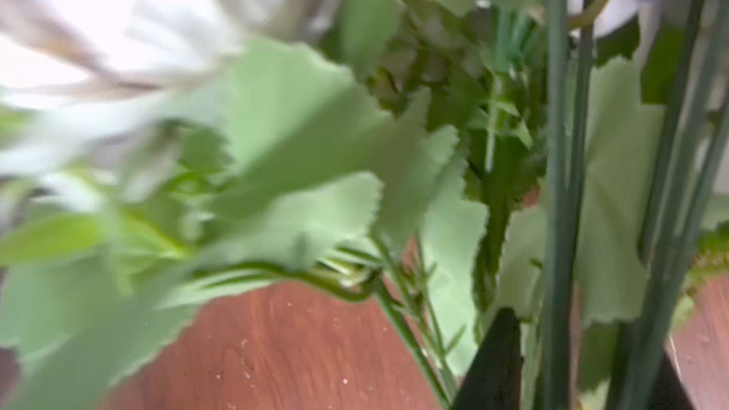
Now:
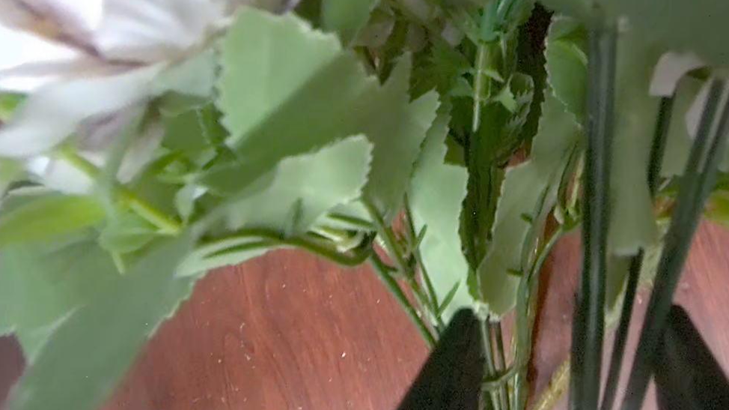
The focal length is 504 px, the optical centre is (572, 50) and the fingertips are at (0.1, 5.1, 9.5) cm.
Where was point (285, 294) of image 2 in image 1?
[289, 313]
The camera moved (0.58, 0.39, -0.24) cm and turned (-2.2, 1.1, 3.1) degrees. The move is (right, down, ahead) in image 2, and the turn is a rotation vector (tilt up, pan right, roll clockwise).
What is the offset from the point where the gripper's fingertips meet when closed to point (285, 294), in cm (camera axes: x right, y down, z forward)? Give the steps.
In image 1: (289, 313)
Lens distortion: small, but non-square pixels can throw off triangulation
Estimated depth ≈ 22.8 cm
Right of the camera ≈ -12.9 cm
Down from the camera ≈ 10.3 cm
From the fingertips = (right, down, depth) − fingertips = (-12.9, 10.3, 22.8) − (0.1, 5.1, 9.5) = (-13.0, 5.2, 13.3) cm
Between the fingers? no
